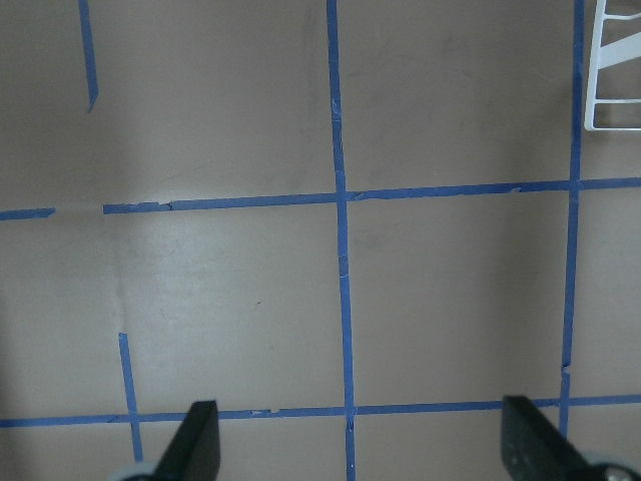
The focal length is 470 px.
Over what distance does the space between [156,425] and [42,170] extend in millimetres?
305

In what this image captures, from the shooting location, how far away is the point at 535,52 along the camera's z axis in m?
0.452

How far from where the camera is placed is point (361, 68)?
0.458 meters

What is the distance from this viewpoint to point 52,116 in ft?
1.550

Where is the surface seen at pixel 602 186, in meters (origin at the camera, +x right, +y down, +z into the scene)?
(0.285, -0.055, 0.473)

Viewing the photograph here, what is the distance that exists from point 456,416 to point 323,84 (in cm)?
38.5

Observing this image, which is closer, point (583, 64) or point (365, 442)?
point (583, 64)

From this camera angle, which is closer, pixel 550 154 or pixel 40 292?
pixel 550 154

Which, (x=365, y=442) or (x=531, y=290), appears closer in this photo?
(x=531, y=290)

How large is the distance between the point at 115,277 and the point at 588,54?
531 millimetres

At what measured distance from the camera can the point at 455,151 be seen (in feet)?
1.543

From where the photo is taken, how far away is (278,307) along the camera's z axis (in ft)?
1.650

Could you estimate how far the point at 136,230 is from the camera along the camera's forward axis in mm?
491

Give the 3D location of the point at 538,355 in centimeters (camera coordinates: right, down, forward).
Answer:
(23.5, 12.5, 50.6)

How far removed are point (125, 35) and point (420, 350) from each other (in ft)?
1.452

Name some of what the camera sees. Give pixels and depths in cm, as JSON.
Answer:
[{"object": "rack", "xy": [615, 90], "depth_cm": 45.5}]

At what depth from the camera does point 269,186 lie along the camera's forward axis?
0.480 meters

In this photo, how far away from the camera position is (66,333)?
51.3 centimetres
